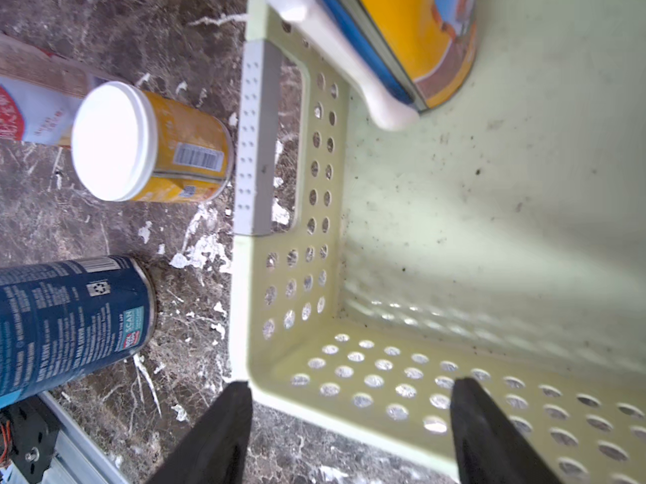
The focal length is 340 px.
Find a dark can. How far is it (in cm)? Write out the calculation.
Pixel: (11, 330)
Opposite edges: (4, 268), (52, 387)
Size in pixels = √((52 - 4)² + (387 - 268)²) = 128 px
True size ≈ 8.0 cm
Distance from the camera = focal length · true size / size in pixels = 340 · 8.0 / 128 = 21.2 cm
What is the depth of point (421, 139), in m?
0.198
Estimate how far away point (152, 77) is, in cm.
28.9
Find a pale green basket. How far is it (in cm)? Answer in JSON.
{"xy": [518, 244], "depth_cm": 17.8}
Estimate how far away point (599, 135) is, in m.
0.164
